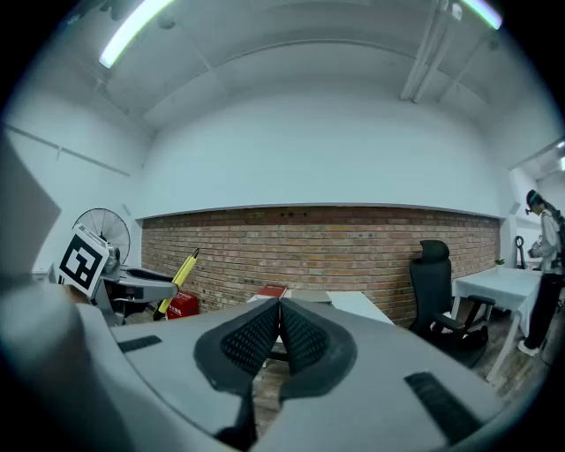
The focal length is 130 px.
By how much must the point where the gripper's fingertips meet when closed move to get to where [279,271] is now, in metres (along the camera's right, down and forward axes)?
(-0.023, 0.303, 0.936)

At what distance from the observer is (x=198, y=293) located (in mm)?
1173

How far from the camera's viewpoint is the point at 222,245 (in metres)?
1.17

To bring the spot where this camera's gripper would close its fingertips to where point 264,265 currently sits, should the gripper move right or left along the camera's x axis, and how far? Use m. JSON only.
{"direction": "left", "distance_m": 0.148}

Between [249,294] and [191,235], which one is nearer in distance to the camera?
[249,294]

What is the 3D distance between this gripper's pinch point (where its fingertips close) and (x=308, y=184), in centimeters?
92.3

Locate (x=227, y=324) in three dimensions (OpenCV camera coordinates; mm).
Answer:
(-31, 54, 62)

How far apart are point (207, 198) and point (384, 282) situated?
1652 mm

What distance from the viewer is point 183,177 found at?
1.20m

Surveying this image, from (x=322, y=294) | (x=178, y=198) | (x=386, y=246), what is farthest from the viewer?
(x=178, y=198)

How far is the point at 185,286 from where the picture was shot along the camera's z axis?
1.22 meters

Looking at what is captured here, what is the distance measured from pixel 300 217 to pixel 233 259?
0.69 metres

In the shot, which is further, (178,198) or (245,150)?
(178,198)

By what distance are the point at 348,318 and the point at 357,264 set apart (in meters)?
1.03

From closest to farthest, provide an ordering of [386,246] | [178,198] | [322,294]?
[322,294]
[386,246]
[178,198]

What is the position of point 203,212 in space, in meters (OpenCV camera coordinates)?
(-0.826, -0.155, 1.261)

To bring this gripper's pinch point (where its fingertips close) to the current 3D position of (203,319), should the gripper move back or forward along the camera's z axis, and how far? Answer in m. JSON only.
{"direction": "back", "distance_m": 0.044}

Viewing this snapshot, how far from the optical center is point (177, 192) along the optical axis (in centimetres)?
119.5

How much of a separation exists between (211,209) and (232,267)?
557 millimetres

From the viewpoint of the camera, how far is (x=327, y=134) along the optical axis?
3.082 ft

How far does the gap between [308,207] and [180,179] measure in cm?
138.6

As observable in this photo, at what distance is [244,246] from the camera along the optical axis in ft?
3.70

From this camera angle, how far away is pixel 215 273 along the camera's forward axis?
1156 mm

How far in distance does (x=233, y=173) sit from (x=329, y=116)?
0.99 meters

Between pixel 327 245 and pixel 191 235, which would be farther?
pixel 191 235

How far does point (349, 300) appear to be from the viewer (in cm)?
75.8

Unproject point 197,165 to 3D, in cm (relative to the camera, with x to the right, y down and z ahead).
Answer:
(-88.9, -64.1, 117.3)
